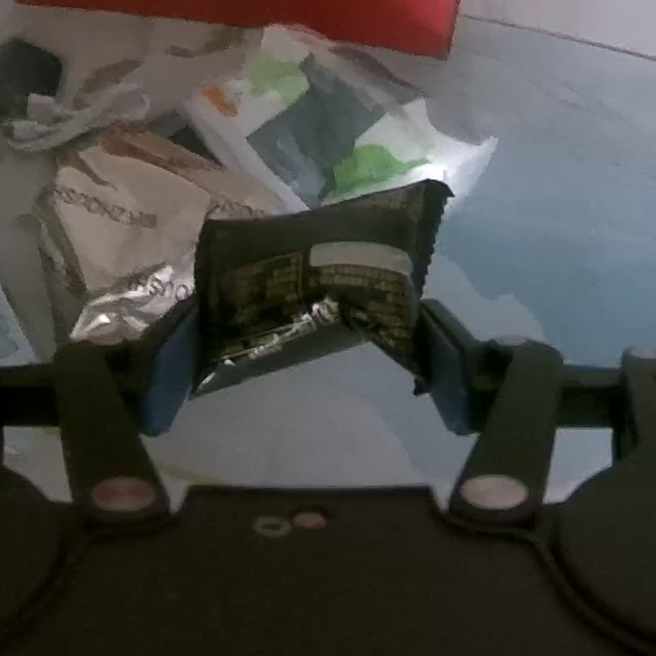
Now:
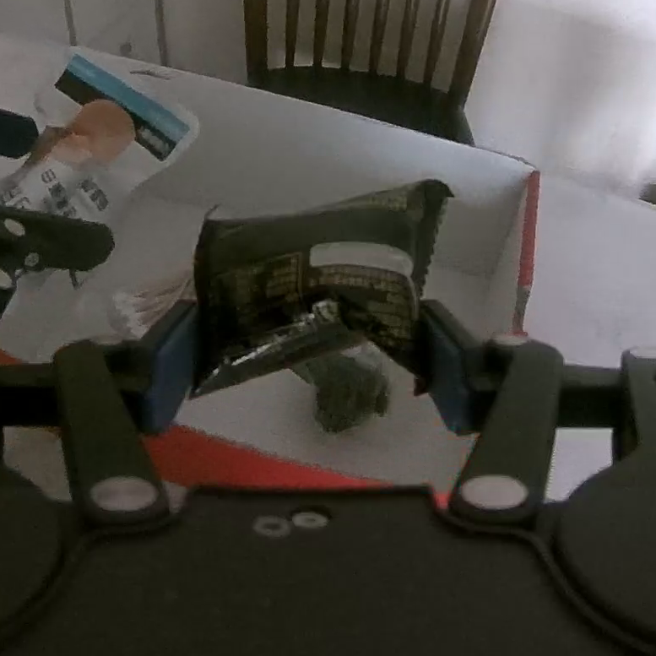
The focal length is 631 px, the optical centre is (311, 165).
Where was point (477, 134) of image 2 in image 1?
out of view
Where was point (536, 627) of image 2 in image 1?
on the gripper
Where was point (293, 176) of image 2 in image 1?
out of view
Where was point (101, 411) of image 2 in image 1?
on the gripper
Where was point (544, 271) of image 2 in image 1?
out of view
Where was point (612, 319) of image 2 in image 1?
out of view
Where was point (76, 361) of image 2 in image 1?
on the gripper
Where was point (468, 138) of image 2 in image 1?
out of view
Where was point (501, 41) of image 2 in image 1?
out of view
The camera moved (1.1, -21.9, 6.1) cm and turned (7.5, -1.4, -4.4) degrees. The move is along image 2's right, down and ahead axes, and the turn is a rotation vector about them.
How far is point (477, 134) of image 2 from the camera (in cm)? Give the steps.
In image 1: out of view, so can't triangulate
Depth ≈ 128.9 cm
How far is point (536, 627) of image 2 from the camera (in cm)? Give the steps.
In image 1: it moves with the camera, so can't triangulate
Depth ≈ 3.8 cm
